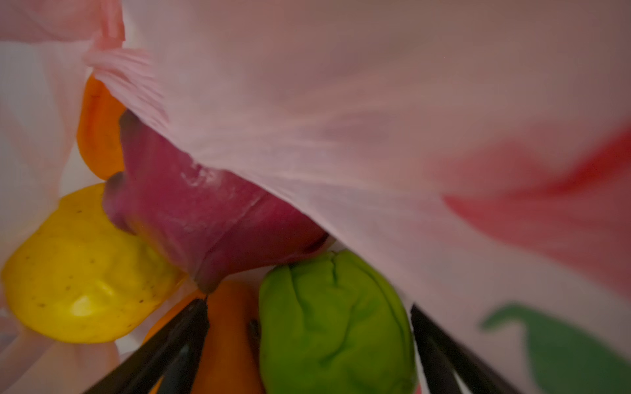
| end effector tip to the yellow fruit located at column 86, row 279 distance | 3.9 inches |
